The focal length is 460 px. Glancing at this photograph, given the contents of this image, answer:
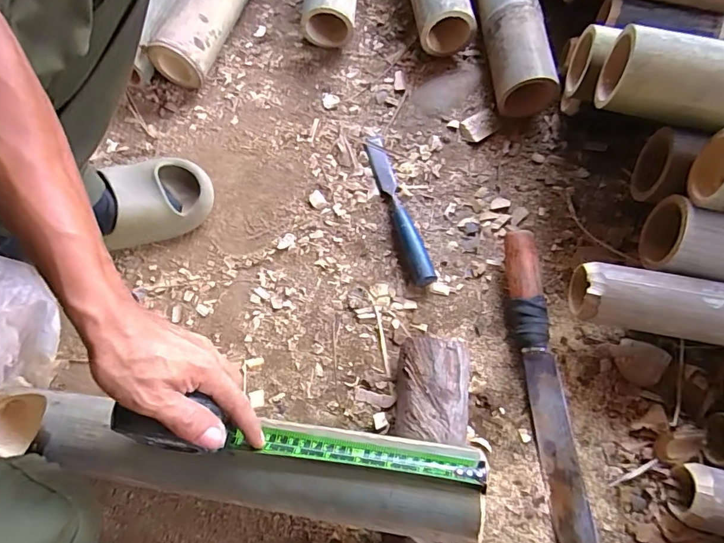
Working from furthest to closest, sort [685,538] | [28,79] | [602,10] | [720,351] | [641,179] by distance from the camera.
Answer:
[602,10], [641,179], [720,351], [685,538], [28,79]

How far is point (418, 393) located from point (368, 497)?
0.395 feet

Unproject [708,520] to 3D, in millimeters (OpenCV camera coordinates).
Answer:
(306, 220, 404)

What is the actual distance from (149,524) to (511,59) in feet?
2.233

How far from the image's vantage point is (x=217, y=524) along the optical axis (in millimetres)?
460

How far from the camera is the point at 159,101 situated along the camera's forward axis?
674 millimetres

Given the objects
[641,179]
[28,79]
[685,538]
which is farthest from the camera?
[641,179]

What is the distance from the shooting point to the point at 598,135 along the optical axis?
616mm

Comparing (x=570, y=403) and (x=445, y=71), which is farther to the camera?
(x=445, y=71)

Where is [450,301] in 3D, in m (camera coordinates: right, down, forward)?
(0.104, 0.035, 0.541)

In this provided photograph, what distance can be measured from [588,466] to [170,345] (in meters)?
0.417

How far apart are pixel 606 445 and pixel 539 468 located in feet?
0.250

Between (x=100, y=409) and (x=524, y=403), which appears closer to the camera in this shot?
(x=100, y=409)

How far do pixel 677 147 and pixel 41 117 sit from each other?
569 mm

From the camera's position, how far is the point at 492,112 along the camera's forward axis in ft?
2.097

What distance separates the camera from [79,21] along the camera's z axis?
36.1cm

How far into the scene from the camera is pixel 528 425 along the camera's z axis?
18.86 inches

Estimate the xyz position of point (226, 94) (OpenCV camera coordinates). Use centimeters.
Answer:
(-19.7, -25.9, 67.0)

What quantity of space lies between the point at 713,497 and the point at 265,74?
0.727 m

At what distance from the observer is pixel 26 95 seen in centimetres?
28.5

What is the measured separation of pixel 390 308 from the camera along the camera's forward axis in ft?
1.766

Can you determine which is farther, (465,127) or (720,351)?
(465,127)

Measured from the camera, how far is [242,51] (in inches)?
27.65
